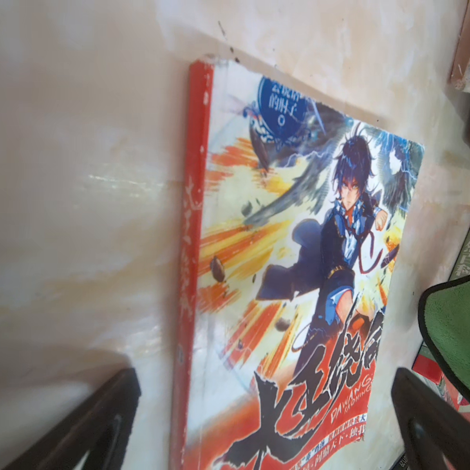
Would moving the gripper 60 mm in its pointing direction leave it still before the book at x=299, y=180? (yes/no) no
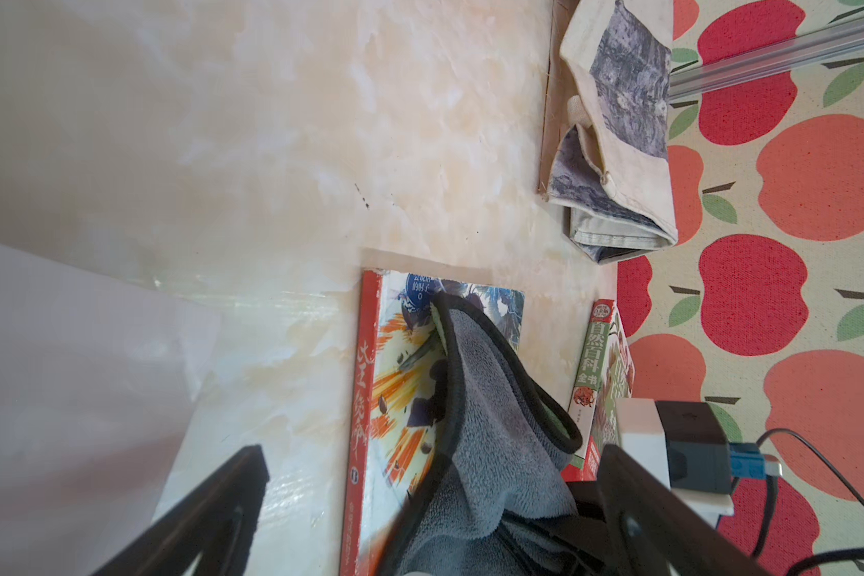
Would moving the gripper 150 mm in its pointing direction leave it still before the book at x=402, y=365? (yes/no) no
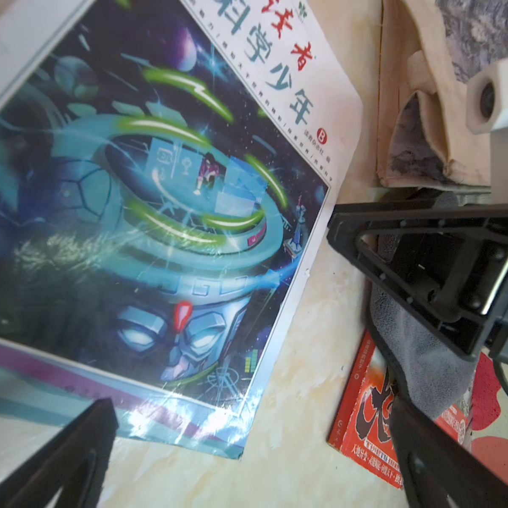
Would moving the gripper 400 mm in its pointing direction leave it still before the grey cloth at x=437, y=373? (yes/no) no
